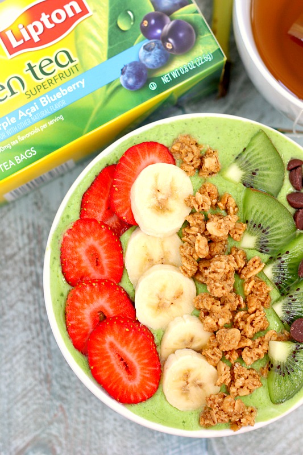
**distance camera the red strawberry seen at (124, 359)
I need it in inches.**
around 12.3 inches

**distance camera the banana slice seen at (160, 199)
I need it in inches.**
around 12.5 inches

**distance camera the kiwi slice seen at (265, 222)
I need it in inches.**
around 12.5 inches

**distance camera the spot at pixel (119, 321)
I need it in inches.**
around 12.2 inches

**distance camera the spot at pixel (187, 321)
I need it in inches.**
around 12.3 inches

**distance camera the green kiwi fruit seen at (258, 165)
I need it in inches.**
around 12.7 inches

